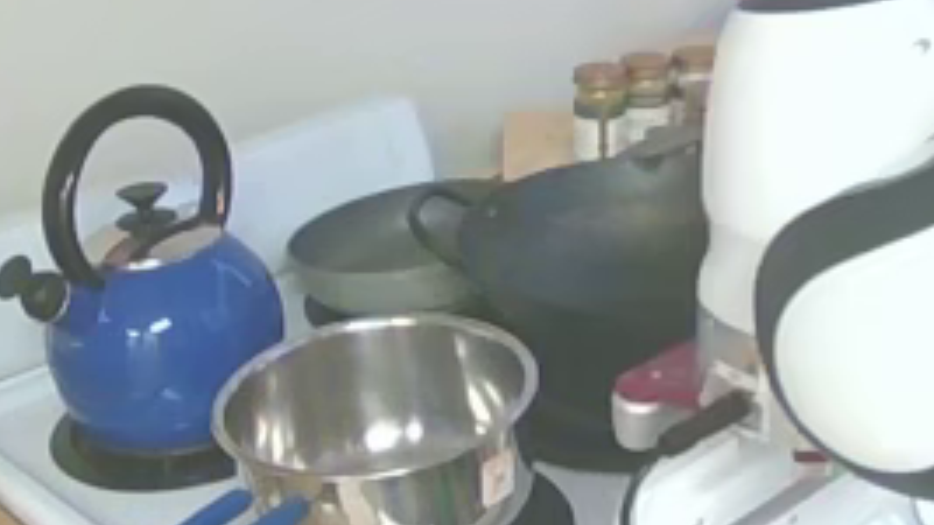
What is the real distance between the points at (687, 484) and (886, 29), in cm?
18.3
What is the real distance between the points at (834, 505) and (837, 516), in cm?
0.8
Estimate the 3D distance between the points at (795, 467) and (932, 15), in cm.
19.1
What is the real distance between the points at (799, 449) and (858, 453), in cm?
14.8
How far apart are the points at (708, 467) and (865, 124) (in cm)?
14.5
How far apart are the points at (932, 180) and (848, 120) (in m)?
0.105
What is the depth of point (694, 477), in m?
0.521
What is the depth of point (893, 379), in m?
0.386
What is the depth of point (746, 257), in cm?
51.9
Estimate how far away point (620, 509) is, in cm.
53.5
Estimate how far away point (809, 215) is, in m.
0.413
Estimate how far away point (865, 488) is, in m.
0.597
